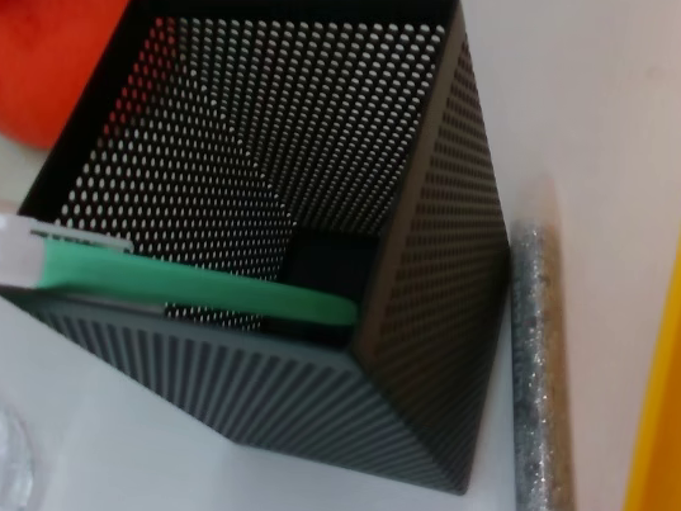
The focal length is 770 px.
Does pixel (606, 150) appear closer to the camera than pixel (263, 117) in this picture? (yes/no)
No.
Out of pixel (275, 245) and pixel (258, 72), which one is the farther away? Answer in a sentence.
When pixel (275, 245) and pixel (258, 72) are compared by camera distance, the farther is pixel (275, 245).
What is the distance between the camera and pixel (447, 412)? [inches] Tell me briefly.
The image puts pixel (447, 412) at a depth of 6.8 in.
